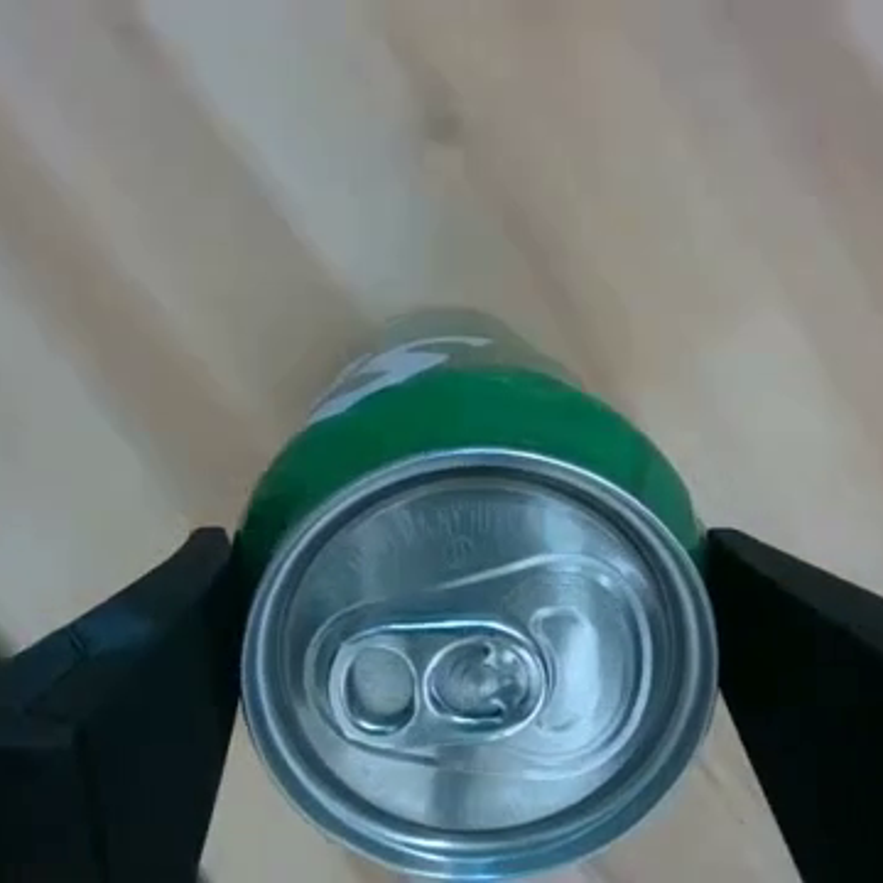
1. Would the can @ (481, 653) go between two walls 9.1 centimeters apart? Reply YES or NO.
YES
